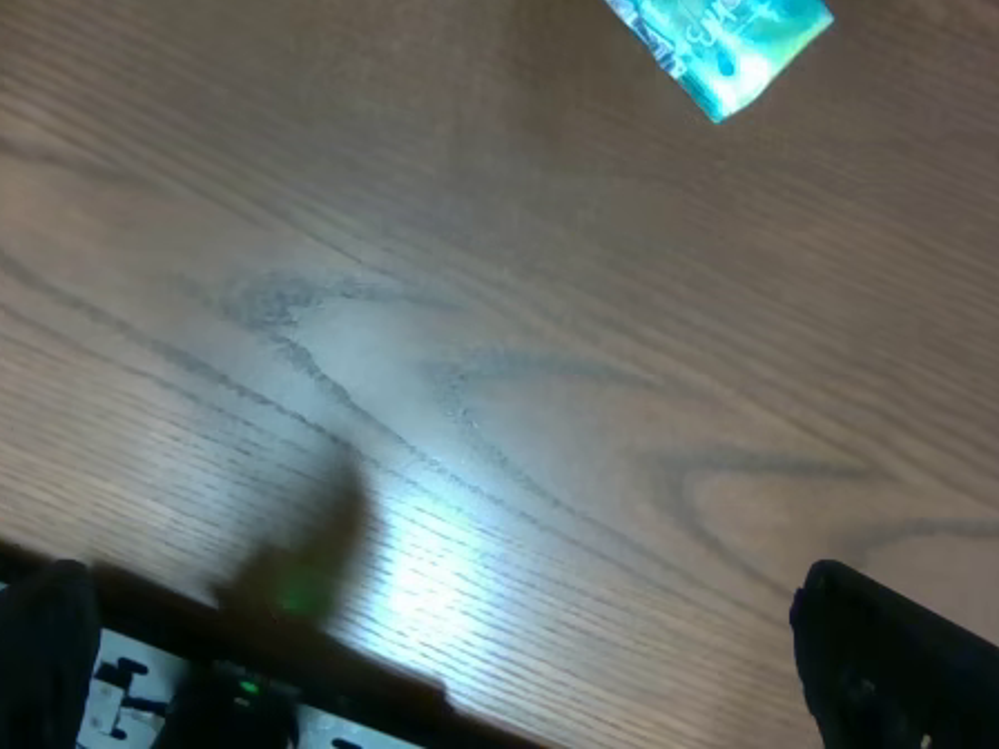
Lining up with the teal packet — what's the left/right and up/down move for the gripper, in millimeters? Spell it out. right by one hundred seven millimetres and up by sixty-eight millimetres
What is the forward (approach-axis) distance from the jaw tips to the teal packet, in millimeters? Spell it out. two hundred twenty-six millimetres
